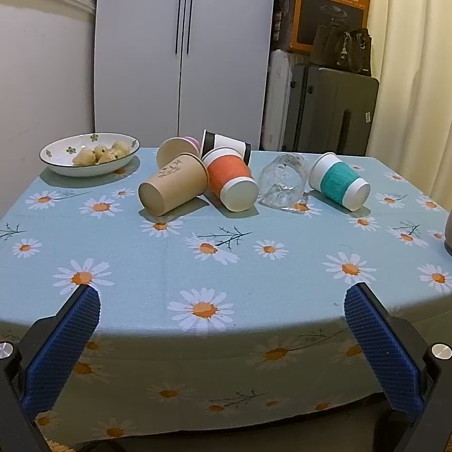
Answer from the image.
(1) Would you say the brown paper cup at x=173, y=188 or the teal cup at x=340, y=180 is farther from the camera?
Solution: I think the teal cup.
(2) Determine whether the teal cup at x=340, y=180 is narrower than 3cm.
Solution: No
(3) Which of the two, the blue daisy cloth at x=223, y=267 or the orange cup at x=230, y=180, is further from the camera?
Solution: The orange cup is the more distant one.
